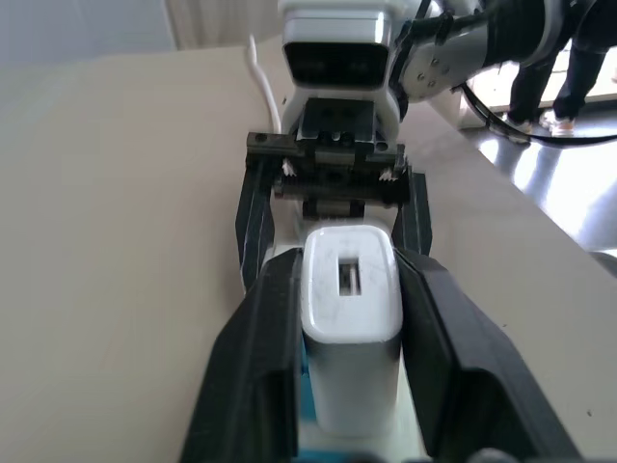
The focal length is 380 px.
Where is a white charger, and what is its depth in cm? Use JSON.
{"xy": [349, 332], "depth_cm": 8.0}
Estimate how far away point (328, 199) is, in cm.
20.0
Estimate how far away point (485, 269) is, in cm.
19.2
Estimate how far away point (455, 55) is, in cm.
24.4
